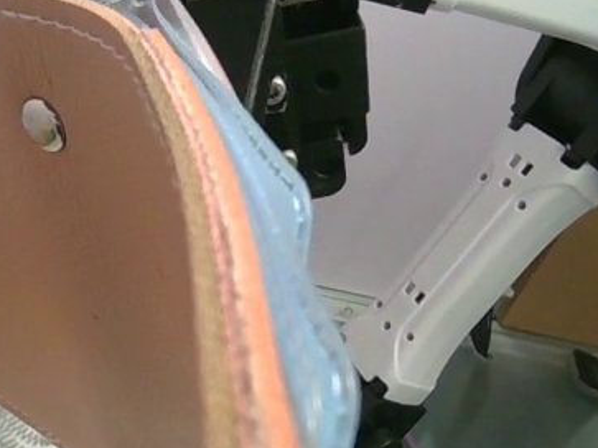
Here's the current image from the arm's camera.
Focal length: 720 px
- Now determine: the spot at x=383, y=238 or the spot at x=593, y=191, which is farther from the camera?
= spot at x=383, y=238
- How far away from the viewer does the spot at x=455, y=154 sit? (Unit: m)
= 0.797
- Is the spot at x=486, y=389 more distant from the camera than 0.41 m? True or false?
= True
